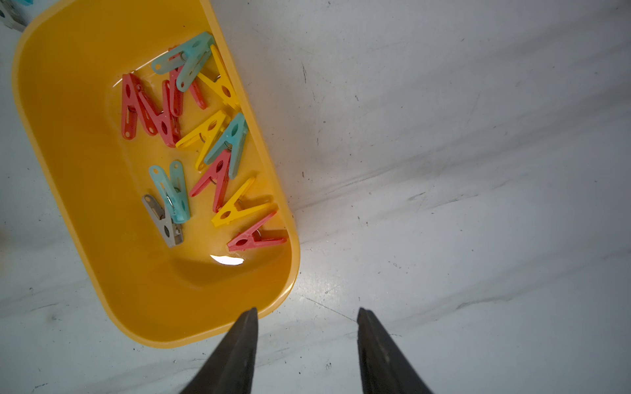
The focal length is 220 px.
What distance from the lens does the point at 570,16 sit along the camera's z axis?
18.0 centimetres

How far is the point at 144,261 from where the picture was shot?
0.686ft

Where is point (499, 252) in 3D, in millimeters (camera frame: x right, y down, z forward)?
(174, 47, 201)

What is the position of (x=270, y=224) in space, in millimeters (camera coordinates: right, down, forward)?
(-37, 25, 216)

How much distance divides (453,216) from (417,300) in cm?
8.2

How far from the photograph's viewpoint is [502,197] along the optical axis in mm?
197

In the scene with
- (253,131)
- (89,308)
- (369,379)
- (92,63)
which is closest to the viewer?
(369,379)

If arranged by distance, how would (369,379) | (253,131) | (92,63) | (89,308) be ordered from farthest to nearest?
(89,308) > (92,63) > (253,131) > (369,379)

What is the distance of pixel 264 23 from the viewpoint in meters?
0.20

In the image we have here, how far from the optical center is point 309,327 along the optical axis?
225mm

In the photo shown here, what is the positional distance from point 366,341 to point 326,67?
20.0 cm

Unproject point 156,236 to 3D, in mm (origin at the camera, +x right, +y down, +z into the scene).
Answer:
(-156, 38, 225)

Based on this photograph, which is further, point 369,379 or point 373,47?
point 373,47

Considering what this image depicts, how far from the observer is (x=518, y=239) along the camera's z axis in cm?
19.9

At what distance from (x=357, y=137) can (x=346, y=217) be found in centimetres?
7.1

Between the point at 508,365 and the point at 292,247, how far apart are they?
0.24 meters

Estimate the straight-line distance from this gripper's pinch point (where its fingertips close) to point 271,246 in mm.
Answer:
128

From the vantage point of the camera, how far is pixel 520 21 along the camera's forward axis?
0.18 m

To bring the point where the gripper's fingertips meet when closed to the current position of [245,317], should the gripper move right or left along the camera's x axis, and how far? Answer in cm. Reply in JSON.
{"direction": "left", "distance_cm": 2.5}

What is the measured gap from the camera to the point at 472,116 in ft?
0.63

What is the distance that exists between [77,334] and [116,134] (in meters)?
0.21

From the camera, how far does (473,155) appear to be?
0.20m

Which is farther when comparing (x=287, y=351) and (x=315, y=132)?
(x=287, y=351)

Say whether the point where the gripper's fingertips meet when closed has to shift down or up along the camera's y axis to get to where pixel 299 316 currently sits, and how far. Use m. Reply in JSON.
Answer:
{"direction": "down", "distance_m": 0.063}

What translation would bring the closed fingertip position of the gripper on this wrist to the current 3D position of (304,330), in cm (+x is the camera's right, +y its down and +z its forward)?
(-0.5, 7.7, 13.1)

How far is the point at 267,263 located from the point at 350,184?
0.11m
